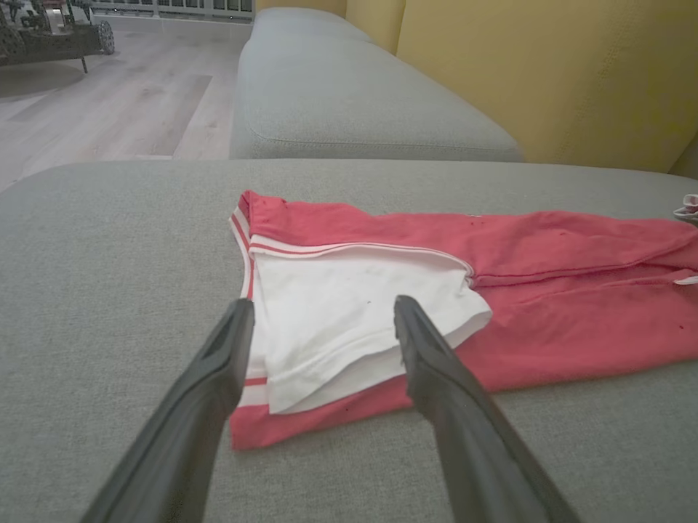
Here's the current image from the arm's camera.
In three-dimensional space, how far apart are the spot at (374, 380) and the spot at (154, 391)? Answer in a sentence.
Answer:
It comes to 11.7 centimetres.
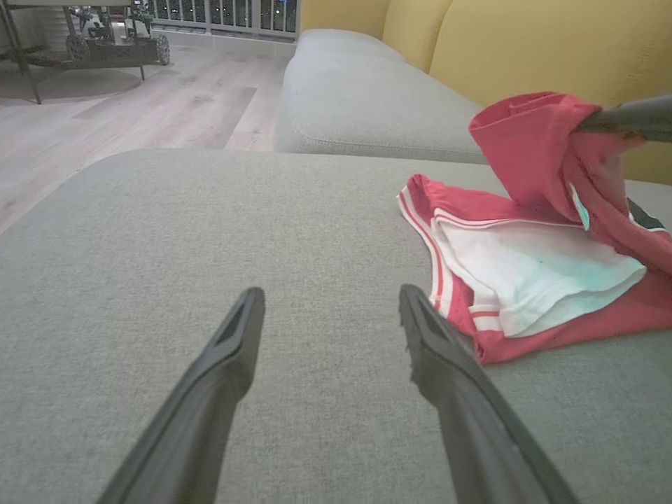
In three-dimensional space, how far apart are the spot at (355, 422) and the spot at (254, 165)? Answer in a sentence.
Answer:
It comes to 32.4 centimetres.
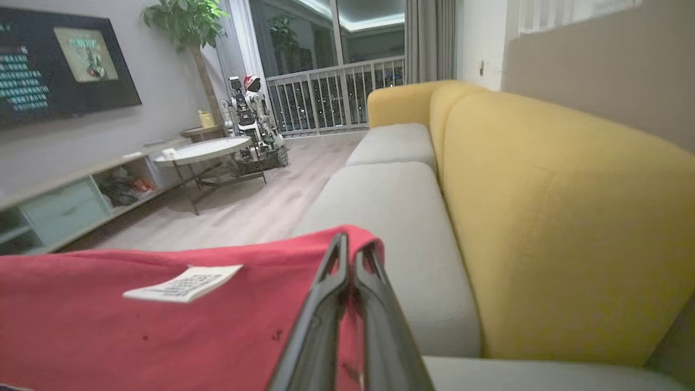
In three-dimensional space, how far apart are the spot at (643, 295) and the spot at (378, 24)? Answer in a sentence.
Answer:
It comes to 382.6 centimetres.
